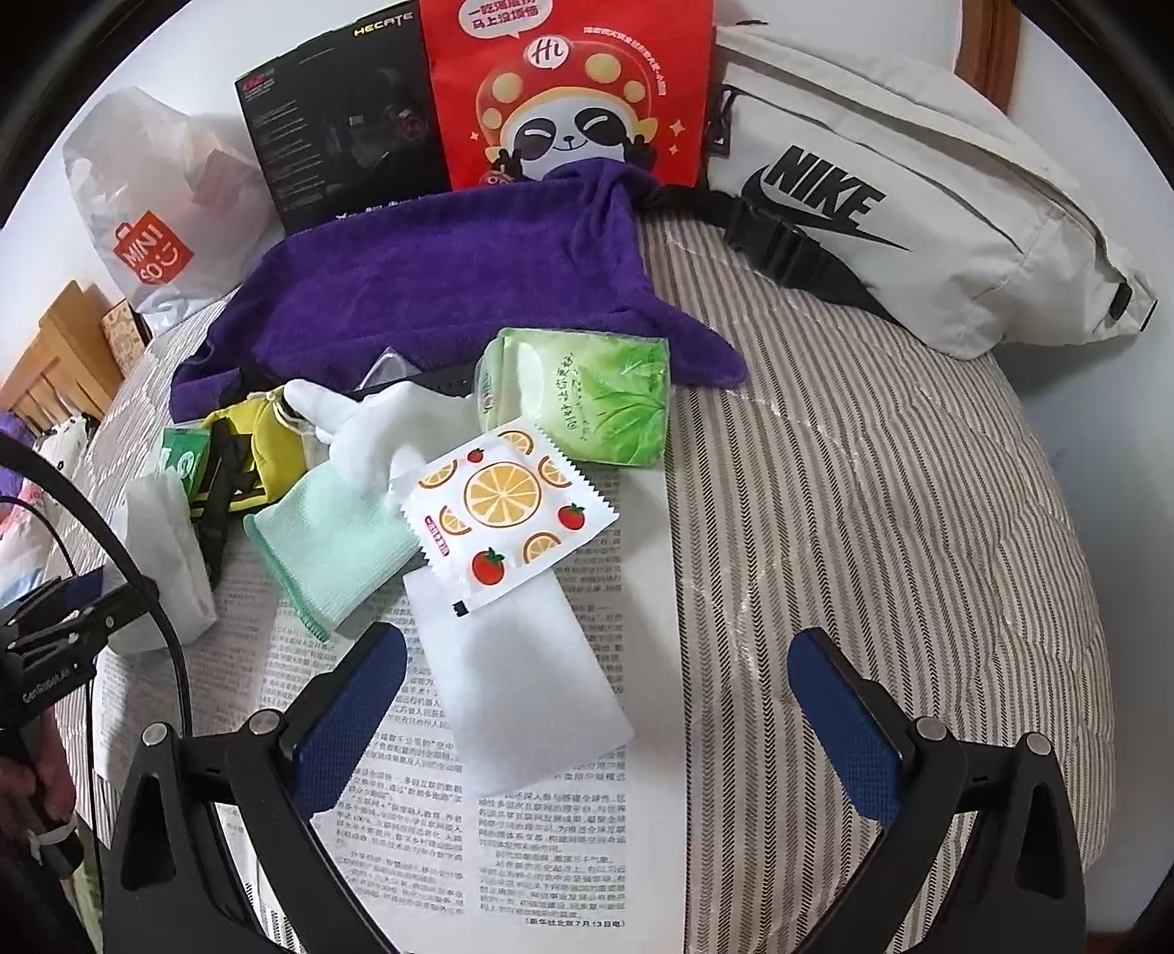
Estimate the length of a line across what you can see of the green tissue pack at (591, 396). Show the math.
Real span ≈ 7.9 cm
Edge pixels: (476, 386), (667, 404)
Span in the image = √((667 - 476)² + (404 - 386)²) = 192 px
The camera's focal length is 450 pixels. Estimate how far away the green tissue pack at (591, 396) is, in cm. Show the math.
Depth = focal length × real span / span in the image = 450 × 7.9 / 192 = 18.5 cm
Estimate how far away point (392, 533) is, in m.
0.165
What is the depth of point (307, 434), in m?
0.198
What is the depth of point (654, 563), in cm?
17.4
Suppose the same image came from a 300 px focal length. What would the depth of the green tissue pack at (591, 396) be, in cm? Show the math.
Depth = focal length × real span / span in the image = 300 × 7.9 / 192 = 12.3 cm
